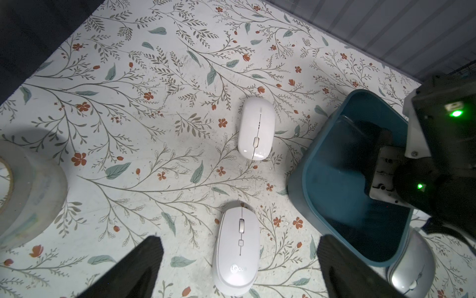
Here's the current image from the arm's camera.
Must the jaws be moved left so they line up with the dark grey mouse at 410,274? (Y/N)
N
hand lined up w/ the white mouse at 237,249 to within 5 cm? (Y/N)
N
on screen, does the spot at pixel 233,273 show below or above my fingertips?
below
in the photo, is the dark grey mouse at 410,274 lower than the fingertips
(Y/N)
Y
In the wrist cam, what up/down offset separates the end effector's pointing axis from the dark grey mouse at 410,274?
19.5 cm down
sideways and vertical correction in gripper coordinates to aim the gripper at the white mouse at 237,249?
0.1 cm left; 12.0 cm down
